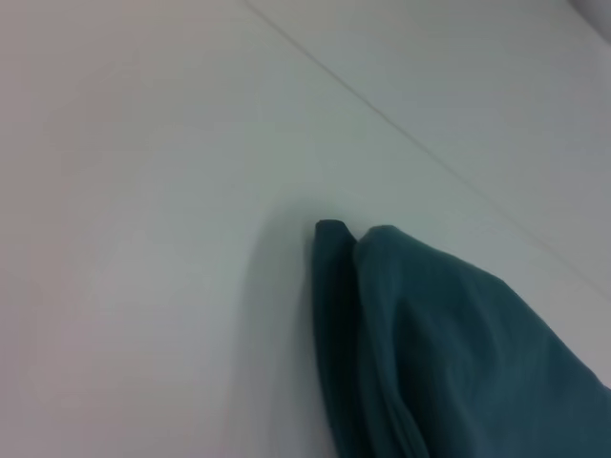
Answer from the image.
<question>Could you estimate how far the spot at column 281, row 269 is from the camera? No need to be exact.</question>
<answer>The camera sees the spot at column 281, row 269 at a depth of 245 millimeters.</answer>
<question>Could you estimate how far the spot at column 492, row 42 is from the camera? No need to be exact.</question>
<answer>The camera sees the spot at column 492, row 42 at a depth of 536 millimeters.</answer>
<question>Could you estimate how far the spot at column 24, row 212 is from the camera? No need to be exact.</question>
<answer>The camera sees the spot at column 24, row 212 at a depth of 187 millimeters.</answer>
